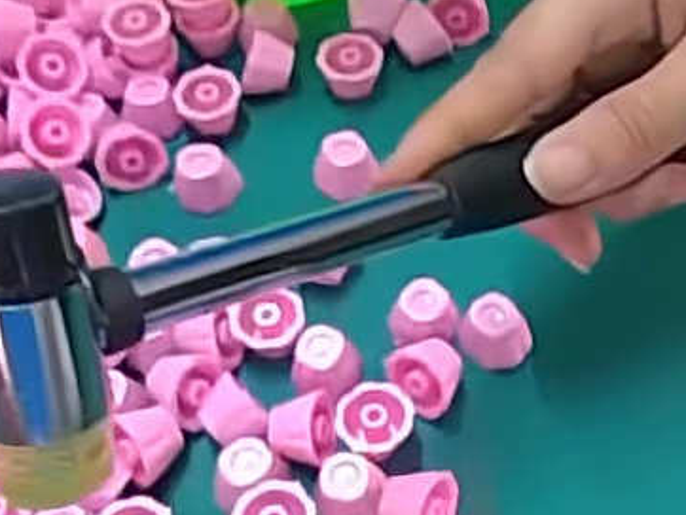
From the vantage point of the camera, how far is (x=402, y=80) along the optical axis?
0.400 metres

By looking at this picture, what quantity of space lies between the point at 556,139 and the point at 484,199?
0.070ft

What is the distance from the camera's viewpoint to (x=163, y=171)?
1.236 ft

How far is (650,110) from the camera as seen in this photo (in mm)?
260

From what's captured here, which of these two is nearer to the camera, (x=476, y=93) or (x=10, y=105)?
(x=476, y=93)

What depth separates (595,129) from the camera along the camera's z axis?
10.33 inches

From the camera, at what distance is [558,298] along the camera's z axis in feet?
1.065

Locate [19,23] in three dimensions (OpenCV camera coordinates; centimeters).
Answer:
(-10.1, -7.3, 38.7)

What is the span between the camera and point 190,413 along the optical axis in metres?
0.323

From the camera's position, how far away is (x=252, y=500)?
30.0 cm

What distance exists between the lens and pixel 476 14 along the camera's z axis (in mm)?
393

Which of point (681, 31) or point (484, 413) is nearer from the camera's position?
point (681, 31)

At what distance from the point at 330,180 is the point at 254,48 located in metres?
0.058

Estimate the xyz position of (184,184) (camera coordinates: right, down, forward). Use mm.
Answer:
(-47, -22, 364)

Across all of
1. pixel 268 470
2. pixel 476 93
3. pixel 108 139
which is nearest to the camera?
pixel 476 93

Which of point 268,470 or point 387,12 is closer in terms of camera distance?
point 268,470

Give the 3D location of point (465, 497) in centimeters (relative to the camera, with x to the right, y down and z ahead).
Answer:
(3.2, 6.4, 30.4)

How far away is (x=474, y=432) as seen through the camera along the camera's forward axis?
31.8 centimetres

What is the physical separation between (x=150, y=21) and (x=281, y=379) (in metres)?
0.129

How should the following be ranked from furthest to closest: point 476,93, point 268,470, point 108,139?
point 108,139 → point 268,470 → point 476,93

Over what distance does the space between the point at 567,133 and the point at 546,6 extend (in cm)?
2.9

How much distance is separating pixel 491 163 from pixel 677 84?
1.80 inches

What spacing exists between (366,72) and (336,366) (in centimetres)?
11.0
